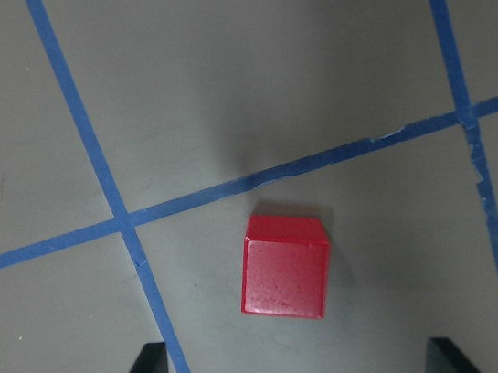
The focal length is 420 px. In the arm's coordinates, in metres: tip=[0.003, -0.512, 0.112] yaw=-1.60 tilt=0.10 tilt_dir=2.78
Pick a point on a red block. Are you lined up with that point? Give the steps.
Red block: pixel (286, 248)
Spot straight below the gripper: (287, 268)
Offset right in the picture ≈ 0.000 m
Offset up in the picture ≈ 0.013 m
Picture right, in the arm's axes = (cos(yaw), sin(yaw)) = (cos(-1.60), sin(-1.60)) = (-0.029, -1.000)
Picture up, in the arm's axes = (-sin(yaw), cos(yaw)) = (1.000, -0.029)
Move = offset right * picture right + offset up * picture up = 0.000 * (-0.029, -1.000) + 0.013 * (1.000, -0.029) = (0.013, 0.000) m
Goal = tip + move = (0.003, -0.512) + (0.013, 0.000) = (0.016, -0.512) m
Length of the move = sqrt(0.013^2 + 0.000^2) = 0.013 m
Lined up (within 0.02 m)? 0.013 < 0.02, so yes
